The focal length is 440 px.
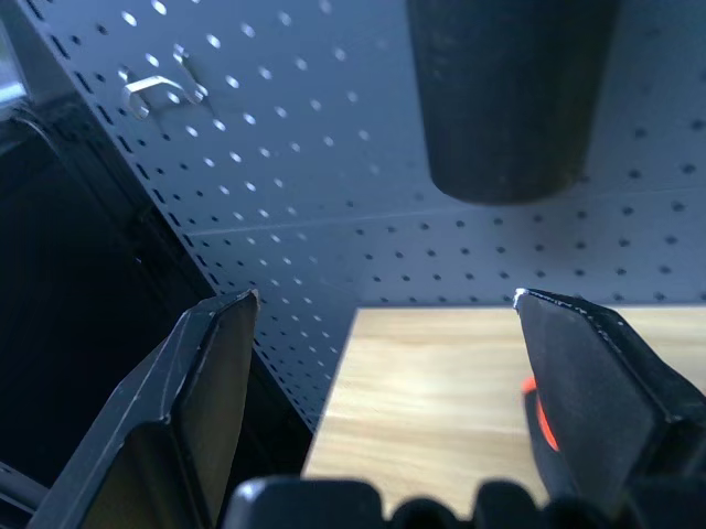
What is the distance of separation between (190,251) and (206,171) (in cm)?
10.1

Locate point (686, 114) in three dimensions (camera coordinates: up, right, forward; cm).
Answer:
(7.3, 15.7, 20.1)

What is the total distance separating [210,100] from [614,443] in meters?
0.285

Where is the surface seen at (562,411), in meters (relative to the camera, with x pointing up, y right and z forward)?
(-0.028, 0.041, 0.085)

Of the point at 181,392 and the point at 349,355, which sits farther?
the point at 349,355

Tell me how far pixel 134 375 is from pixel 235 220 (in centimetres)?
29.5

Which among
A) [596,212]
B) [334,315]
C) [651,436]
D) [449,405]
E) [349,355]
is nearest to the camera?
[651,436]

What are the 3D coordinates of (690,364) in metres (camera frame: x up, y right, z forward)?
(-0.057, 0.198, 0.251)

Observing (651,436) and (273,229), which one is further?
(273,229)

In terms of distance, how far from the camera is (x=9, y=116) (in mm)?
337

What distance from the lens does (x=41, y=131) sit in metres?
0.353

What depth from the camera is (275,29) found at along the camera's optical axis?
23.6 cm

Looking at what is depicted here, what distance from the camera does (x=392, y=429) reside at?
0.284 m

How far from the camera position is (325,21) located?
225mm

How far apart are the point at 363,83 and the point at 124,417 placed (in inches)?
8.77

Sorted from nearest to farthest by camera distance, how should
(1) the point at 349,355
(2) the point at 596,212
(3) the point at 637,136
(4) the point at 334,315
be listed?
(3) the point at 637,136 < (2) the point at 596,212 < (1) the point at 349,355 < (4) the point at 334,315

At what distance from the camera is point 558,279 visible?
11.52 inches

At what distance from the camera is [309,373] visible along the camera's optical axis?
0.488 metres

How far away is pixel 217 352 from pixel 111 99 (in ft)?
0.983

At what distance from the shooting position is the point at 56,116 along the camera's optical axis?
36.3 cm

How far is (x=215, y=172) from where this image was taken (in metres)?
0.321

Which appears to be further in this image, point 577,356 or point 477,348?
point 477,348

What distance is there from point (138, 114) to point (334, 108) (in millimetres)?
145
